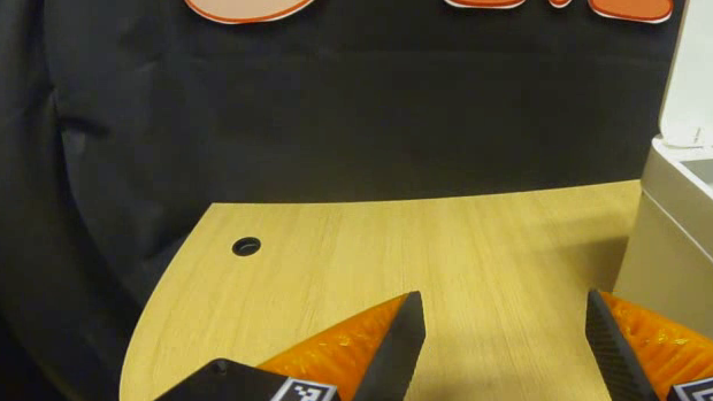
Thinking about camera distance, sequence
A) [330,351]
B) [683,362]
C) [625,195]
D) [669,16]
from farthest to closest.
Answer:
[625,195]
[669,16]
[330,351]
[683,362]

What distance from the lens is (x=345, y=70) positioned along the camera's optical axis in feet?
1.59

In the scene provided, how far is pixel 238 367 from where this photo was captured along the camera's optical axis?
0.10 m

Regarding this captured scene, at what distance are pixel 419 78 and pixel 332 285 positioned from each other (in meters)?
0.36

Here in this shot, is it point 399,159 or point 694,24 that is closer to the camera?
point 694,24

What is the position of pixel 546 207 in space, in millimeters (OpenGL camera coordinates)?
(337, -21, -596)

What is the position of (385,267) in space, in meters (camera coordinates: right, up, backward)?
(0.040, -0.115, -0.559)

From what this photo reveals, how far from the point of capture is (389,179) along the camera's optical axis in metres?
0.62

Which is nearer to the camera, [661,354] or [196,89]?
[661,354]

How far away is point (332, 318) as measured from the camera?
19.24 inches

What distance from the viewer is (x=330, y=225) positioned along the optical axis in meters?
0.65

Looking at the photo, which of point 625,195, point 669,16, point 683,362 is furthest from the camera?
point 625,195

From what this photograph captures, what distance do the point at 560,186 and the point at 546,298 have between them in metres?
0.27

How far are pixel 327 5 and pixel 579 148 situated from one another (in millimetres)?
483

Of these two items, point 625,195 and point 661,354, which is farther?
point 625,195

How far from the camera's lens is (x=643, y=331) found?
0.09m

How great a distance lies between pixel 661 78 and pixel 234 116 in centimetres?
70.6

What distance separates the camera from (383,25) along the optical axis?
430mm

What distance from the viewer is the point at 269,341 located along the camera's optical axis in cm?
46.0

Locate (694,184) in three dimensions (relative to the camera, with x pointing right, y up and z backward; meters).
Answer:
(0.222, 0.003, -0.170)

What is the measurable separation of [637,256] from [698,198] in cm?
13.8

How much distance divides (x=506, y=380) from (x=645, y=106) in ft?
1.77

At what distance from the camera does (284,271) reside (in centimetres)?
56.7
